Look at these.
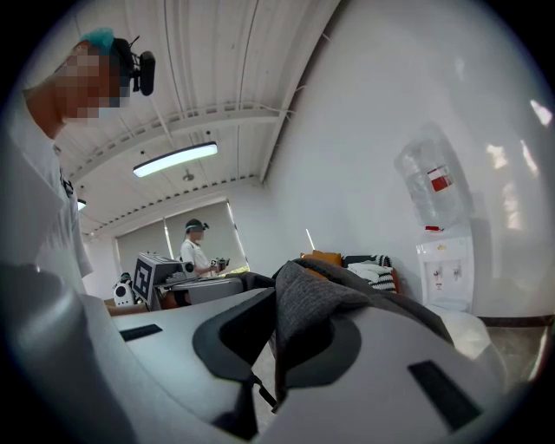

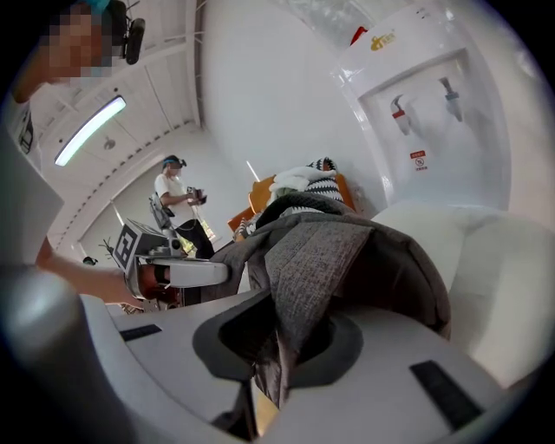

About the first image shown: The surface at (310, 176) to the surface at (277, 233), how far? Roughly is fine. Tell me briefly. Close to 1.7 m.
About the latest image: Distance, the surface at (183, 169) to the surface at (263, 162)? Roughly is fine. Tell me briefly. approx 2.1 m
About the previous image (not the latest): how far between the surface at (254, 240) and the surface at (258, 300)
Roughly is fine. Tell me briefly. roughly 2.9 m
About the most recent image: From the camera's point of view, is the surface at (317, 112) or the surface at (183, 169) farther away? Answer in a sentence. The surface at (183, 169) is deeper.
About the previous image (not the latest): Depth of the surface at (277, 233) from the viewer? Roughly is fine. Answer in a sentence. Its depth is about 3.0 m.
